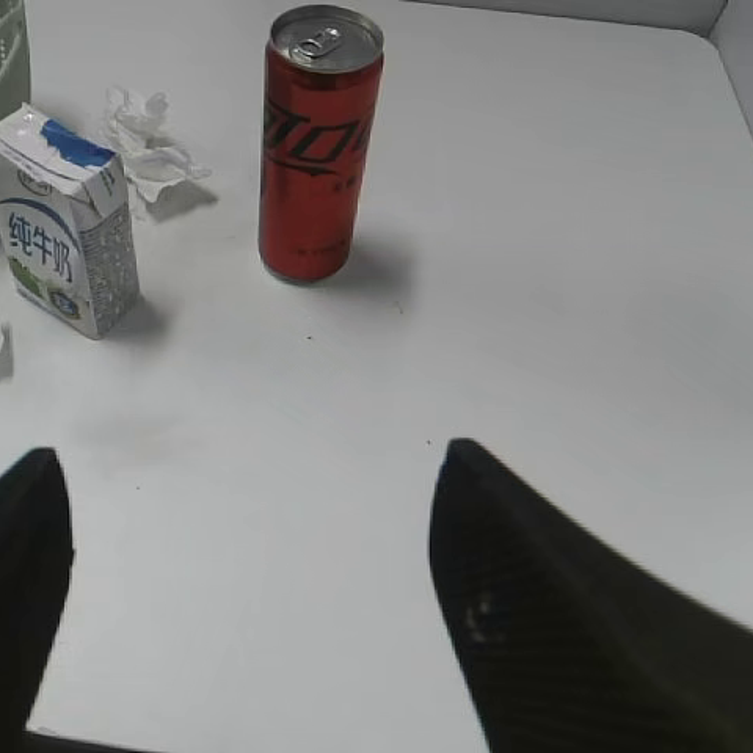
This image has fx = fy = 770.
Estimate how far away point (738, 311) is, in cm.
44.9
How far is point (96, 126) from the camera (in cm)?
56.4
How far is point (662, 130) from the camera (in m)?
0.557
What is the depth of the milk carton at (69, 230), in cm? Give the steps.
Actual span ~ 12.1 cm
Edges: (35, 111), (100, 336)
Apparent span = sqrt((100 - 35)**2 + (336 - 111)**2) = 234 px
Depth = focal length * actual span / apparent span = 770 * 12.1 / 234 = 39.8 cm
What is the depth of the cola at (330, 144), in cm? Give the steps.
Actual span ~ 5.4 cm
Edges: (263, 142), (368, 146)
Apparent span = sqrt((368 - 263)**2 + (146 - 142)**2) = 105 px
Depth = focal length * actual span / apparent span = 770 * 5.4 / 105 = 39.6 cm
